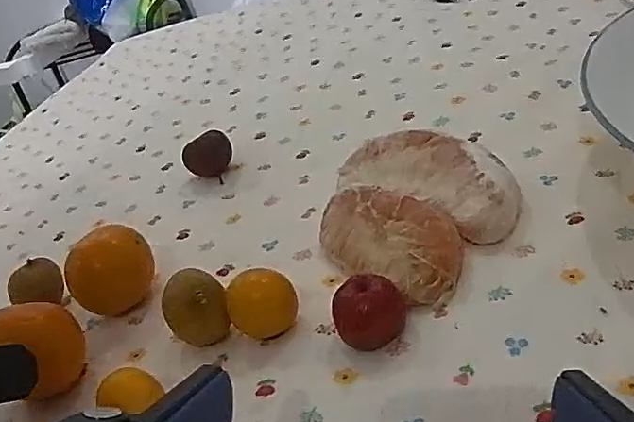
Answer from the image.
Pick the nearer of the dark fruit located at (x=209, y=156) and the small red apple located at (x=367, y=305).
small red apple

How far off is the small orange fruit located at (x=110, y=266) from whoever took this picture, in cm?
26

